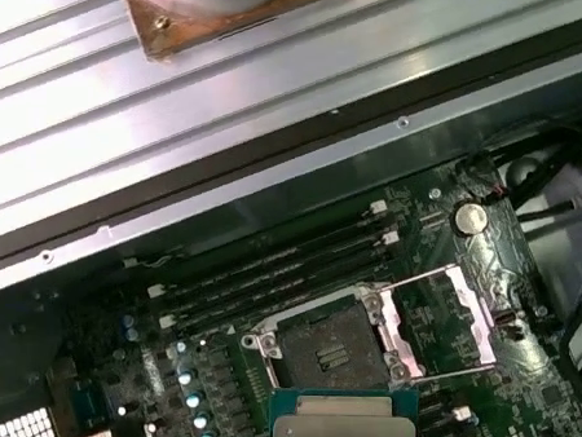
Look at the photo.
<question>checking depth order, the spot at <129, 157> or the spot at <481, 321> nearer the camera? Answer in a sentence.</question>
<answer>Of the spot at <129, 157> and the spot at <481, 321>, the lower depth value goes to the spot at <481, 321>.</answer>
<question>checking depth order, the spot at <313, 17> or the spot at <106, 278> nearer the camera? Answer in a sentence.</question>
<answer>Of the spot at <313, 17> and the spot at <106, 278>, the lower depth value goes to the spot at <106, 278>.</answer>
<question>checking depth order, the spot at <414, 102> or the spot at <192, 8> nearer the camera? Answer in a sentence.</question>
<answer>Of the spot at <414, 102> and the spot at <192, 8>, the lower depth value goes to the spot at <414, 102>.</answer>
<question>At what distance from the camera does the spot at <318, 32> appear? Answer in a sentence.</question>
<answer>The picture puts the spot at <318, 32> at a depth of 37.0 cm.</answer>
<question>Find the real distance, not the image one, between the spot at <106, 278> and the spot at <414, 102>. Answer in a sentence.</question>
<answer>Measured in 3D, the distance from the spot at <106, 278> to the spot at <414, 102> is 21.0 cm.</answer>
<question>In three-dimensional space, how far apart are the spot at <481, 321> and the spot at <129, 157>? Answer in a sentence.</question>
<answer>The distance separating the spot at <481, 321> and the spot at <129, 157> is roughly 25.9 cm.</answer>
